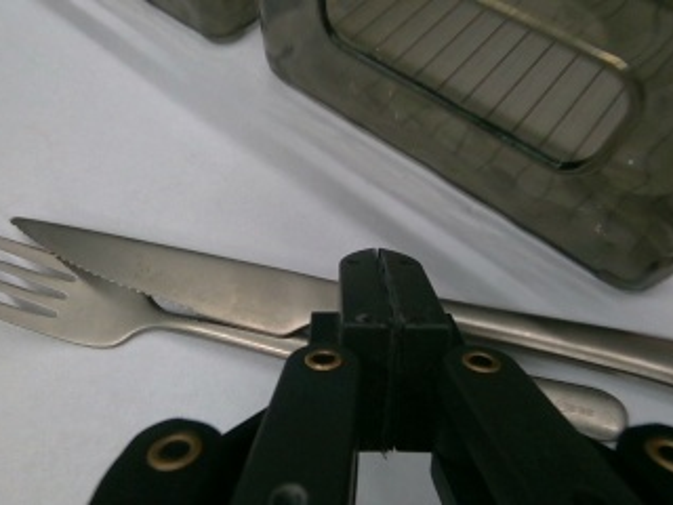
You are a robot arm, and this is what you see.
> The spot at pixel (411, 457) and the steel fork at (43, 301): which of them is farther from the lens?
The farther one is the steel fork at (43, 301).
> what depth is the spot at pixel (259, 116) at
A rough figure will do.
Looks like 17 cm.
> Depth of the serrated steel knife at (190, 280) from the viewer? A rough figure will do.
Approximately 13 cm.
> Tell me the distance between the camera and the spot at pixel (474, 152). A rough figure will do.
Somewhere near 13 cm.
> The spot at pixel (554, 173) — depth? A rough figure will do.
Approximately 11 cm.
